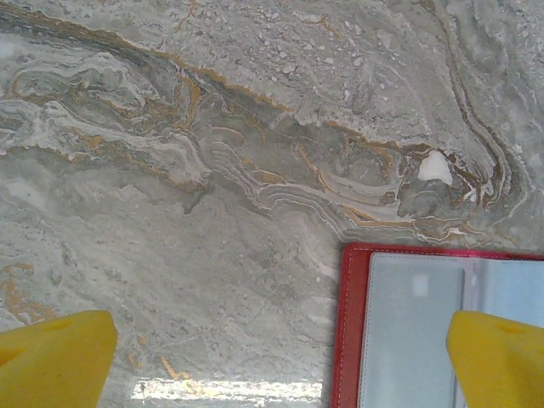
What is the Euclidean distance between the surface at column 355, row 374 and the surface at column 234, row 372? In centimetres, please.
6.1 centimeters
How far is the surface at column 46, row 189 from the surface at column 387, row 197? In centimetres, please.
16.4 centimeters
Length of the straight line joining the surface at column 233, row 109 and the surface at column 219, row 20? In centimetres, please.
4.3 centimeters
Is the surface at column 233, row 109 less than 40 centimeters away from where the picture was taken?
yep
